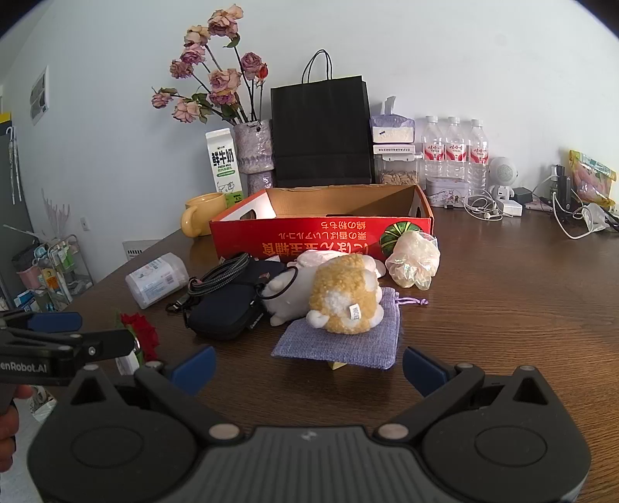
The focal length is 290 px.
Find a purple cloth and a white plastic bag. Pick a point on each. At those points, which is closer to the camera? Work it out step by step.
Purple cloth: pixel (372, 348), depth ≈ 21.1 cm
White plastic bag: pixel (411, 264), depth ≈ 30.7 cm
Depths: 21.1 < 30.7
Answer: purple cloth
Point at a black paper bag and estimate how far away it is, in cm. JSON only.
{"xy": [321, 121], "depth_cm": 64.0}
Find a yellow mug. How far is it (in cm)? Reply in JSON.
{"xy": [203, 208], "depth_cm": 56.9}
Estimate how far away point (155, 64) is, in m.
0.748
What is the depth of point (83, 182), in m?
1.148
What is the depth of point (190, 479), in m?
0.038
